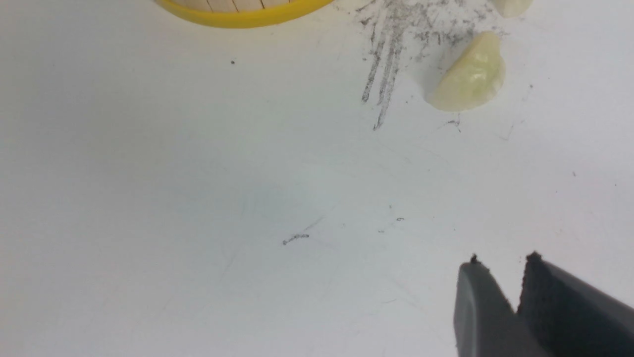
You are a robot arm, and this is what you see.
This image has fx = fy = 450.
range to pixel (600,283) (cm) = 22.9
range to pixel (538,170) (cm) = 25.4
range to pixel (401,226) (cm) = 25.8
